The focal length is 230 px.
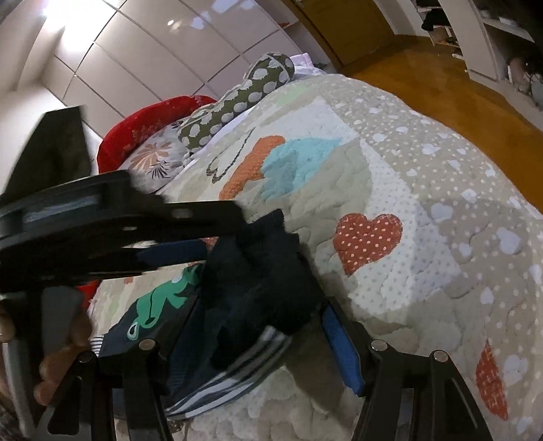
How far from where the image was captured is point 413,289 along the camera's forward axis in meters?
0.094

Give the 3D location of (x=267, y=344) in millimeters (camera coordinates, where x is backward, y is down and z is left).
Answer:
(-103, 63, 2)

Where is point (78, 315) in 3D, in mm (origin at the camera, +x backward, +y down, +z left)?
(-78, 47, 101)

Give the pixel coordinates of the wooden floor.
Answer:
(449, 86)

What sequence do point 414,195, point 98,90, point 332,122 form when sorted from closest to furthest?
point 414,195
point 332,122
point 98,90

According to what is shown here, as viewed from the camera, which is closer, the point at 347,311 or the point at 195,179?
the point at 347,311

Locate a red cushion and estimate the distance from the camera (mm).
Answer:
[140,127], 752 mm

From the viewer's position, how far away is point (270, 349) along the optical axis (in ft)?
0.341

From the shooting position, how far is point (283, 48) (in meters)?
1.556

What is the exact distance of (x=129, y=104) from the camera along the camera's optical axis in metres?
1.767

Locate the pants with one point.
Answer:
(258, 274)

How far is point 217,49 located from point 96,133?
1.648m

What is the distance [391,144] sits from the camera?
16.4 cm

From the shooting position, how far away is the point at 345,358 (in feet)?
0.239

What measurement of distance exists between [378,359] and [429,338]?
3.6 cm

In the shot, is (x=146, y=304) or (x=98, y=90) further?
(x=98, y=90)

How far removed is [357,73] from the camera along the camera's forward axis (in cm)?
179.9

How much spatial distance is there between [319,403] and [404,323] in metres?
0.057

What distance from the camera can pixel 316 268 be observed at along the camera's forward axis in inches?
5.47

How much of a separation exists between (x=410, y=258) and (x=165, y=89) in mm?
2345
